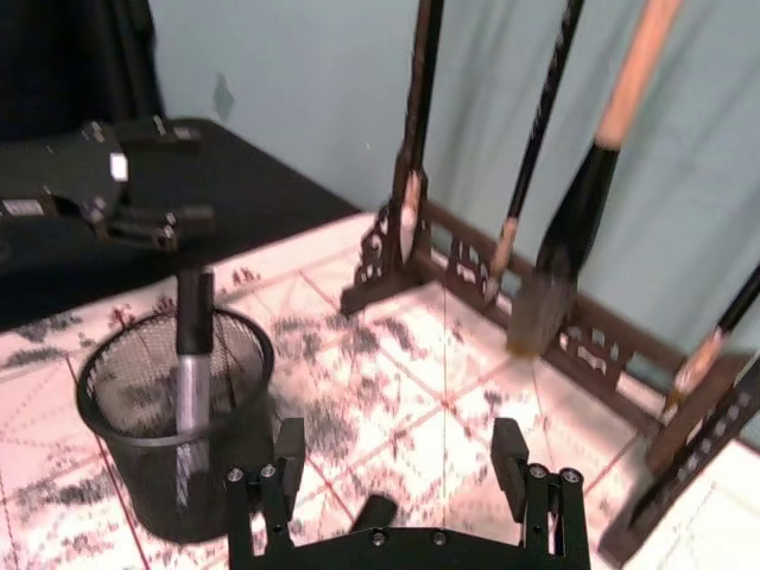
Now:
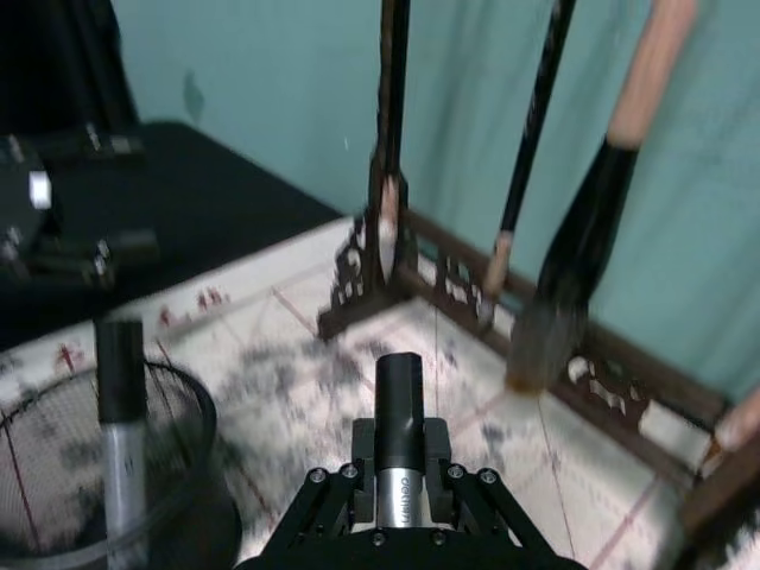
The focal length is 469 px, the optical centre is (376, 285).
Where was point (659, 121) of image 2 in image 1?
[645, 134]
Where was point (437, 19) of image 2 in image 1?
[457, 38]
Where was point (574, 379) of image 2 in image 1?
[564, 346]
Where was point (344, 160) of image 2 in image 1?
[366, 160]
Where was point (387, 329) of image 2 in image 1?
[401, 309]
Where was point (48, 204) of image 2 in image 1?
[126, 179]
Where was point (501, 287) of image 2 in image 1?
[505, 266]
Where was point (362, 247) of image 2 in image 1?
[385, 233]
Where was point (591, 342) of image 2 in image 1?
[579, 311]
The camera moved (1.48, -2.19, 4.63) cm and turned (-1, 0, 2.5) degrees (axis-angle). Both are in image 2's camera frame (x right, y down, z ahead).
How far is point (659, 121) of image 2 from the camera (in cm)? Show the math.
Same point in image 1: (645, 134)
Lens distortion: small
With the camera's turn undone = (645, 134) rotated by (1, 0, -2.5) degrees = (640, 113)
Parallax in x = 640 - 659 = -19 px
Pixels from centre = 640 - 376 = 264 px
Depth = (focal length · move right - pixels from centre · move ahead) / parallax = (469 · 1.48 - 264 · 4.63) / (-19) = (694.12 - 1222.32) / (-19) = -528.2 / (-19) = 27.8 cm
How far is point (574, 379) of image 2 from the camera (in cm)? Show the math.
Same point in image 1: (564, 346)
Lens distortion: small
With the camera's turn undone = (564, 346) rotated by (1, 0, -2.5) degrees = (566, 329)
Parallax in y = 329 - 379 = -50 px
Pixels from centre = 329 - 285 = 44 px
Depth = (focal length · move down - pixels from centre · move ahead) / parallax = (469 · (-2.19) - 44 · 4.63) / (-50) = (-1027.11 - 203.72) / (-50) = -1230.83 / (-50) = 24.6 cm
